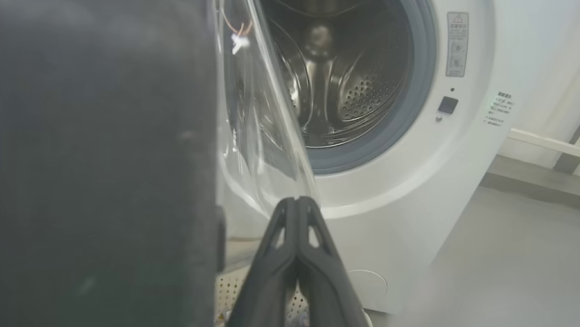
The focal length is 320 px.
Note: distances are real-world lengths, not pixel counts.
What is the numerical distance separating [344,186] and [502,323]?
0.55 meters

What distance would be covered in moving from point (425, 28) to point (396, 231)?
0.32m

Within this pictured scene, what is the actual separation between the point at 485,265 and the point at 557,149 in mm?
791

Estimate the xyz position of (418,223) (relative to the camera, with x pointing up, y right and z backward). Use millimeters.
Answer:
(-100, 213, -524)

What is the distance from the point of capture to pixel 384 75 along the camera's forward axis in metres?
0.46

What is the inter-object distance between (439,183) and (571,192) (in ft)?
4.01

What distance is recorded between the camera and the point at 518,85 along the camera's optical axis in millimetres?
397

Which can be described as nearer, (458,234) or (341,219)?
(341,219)

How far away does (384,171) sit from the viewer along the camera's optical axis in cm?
49.9

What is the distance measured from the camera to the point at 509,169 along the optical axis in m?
1.33

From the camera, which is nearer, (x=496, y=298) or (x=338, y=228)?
(x=338, y=228)

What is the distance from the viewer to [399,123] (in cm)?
45.7

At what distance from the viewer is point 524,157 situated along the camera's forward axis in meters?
1.44

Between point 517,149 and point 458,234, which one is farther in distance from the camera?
point 517,149

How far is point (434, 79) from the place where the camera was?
1.384 feet

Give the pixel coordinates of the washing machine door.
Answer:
[55, 150]

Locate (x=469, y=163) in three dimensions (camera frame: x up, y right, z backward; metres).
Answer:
(-0.001, 0.268, -0.460)

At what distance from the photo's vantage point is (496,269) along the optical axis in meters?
0.86
